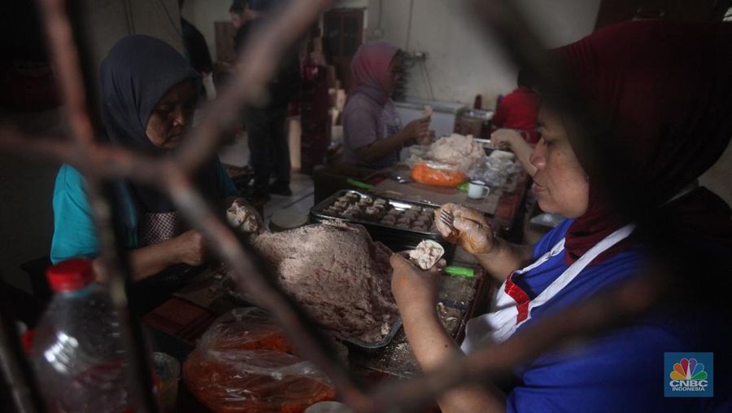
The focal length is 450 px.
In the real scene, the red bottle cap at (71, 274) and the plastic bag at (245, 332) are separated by 39.5 centimetres, point to point.
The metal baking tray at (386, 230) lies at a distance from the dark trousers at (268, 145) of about 198.0 centimetres.
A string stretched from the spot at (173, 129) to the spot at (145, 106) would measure 8.9 centimetres.
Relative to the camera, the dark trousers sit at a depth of 315.0 centimetres.
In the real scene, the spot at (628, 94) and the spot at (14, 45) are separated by 172.6 centimetres, point to point.
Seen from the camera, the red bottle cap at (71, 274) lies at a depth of 53.5 centimetres.
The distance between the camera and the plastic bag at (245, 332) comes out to 87.6 centimetres.
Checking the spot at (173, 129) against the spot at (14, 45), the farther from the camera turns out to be the spot at (14, 45).
